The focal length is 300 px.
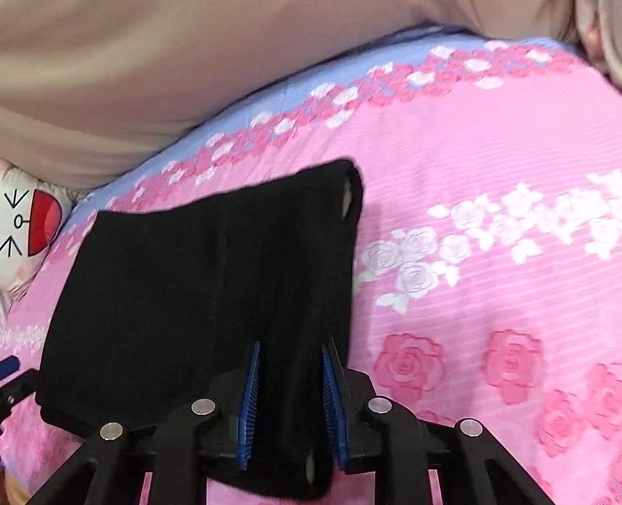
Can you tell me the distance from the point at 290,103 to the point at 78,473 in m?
0.47

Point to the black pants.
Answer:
(208, 307)

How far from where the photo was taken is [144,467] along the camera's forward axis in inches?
2.25

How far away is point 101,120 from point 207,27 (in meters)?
0.30

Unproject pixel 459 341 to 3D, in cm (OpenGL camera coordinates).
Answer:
(8.4, -4.8, -14.9)

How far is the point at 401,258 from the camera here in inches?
7.75

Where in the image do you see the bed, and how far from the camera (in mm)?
(507, 248), 167 mm

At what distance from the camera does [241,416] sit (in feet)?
0.24

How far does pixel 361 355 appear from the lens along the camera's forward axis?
168 millimetres

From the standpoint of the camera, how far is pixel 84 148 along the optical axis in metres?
0.51

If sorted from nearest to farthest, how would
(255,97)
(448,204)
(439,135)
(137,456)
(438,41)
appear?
1. (137,456)
2. (448,204)
3. (439,135)
4. (438,41)
5. (255,97)

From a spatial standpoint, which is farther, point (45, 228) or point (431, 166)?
point (45, 228)

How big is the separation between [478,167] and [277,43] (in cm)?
36.9

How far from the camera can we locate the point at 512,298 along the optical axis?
0.15 m

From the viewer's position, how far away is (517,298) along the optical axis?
0.15 metres

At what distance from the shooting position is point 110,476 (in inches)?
1.68

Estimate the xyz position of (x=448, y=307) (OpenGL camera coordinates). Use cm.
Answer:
(8.2, -3.1, -16.4)

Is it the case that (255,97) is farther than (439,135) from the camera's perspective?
Yes

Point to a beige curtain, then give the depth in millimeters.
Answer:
(188,42), 353 millimeters

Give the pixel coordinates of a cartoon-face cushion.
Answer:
(16,233)

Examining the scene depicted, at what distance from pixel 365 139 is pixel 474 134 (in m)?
0.11
